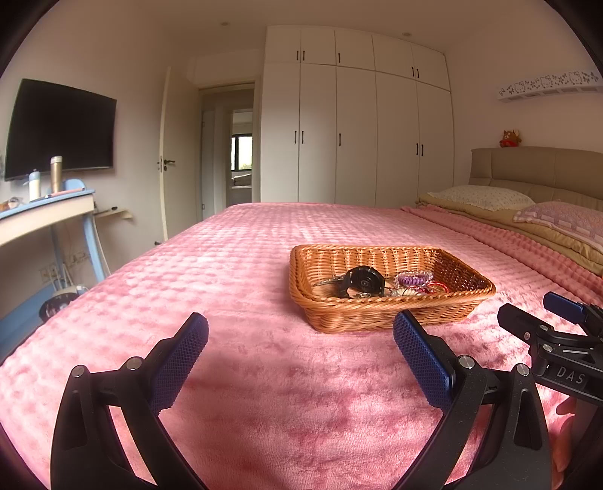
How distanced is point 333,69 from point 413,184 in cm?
144.4

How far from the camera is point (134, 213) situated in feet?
5.316

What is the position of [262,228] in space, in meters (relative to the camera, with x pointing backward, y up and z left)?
(-0.762, 0.068, 0.131)

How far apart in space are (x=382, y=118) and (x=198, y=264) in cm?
225.4

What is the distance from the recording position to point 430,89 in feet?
5.963

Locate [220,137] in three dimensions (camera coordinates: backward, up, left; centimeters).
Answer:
(-352.4, 195.2, 141.2)

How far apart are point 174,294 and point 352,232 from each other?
58.5 centimetres

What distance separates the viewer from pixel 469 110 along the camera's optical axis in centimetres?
159.9

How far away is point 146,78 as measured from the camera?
4.288 feet

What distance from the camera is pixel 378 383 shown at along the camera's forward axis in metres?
0.187

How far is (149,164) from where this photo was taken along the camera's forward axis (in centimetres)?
171.7

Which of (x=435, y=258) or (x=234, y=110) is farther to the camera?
(x=234, y=110)

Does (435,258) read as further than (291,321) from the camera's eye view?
Yes

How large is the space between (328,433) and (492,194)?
4.557 feet

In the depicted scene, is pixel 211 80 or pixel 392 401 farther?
pixel 211 80

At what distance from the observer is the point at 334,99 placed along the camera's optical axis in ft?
6.226

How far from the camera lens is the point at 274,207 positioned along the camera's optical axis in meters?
1.316

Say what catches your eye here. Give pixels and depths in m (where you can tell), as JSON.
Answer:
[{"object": "purple coil band", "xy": [412, 279]}, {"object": "blue desk", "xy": [49, 211]}, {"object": "wall TV", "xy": [60, 128]}, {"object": "pink bedspread", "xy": [226, 271], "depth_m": 0.425}, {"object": "black watch", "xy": [364, 279], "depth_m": 0.316}, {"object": "wicker basket", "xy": [387, 320], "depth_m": 0.254}]
